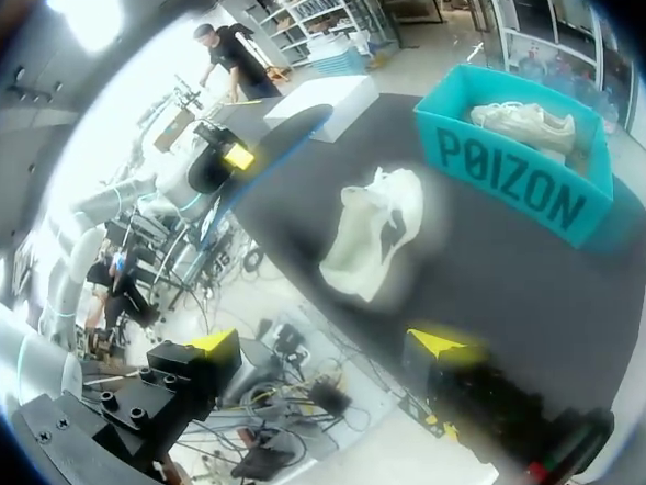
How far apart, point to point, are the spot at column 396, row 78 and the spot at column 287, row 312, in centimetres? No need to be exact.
273 centimetres
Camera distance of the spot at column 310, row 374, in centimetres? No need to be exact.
102 centimetres
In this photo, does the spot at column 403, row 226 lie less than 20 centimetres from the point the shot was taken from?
no
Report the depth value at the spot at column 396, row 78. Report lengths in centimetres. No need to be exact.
214 centimetres
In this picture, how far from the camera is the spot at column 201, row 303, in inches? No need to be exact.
74 inches
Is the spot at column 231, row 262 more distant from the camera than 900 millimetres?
yes
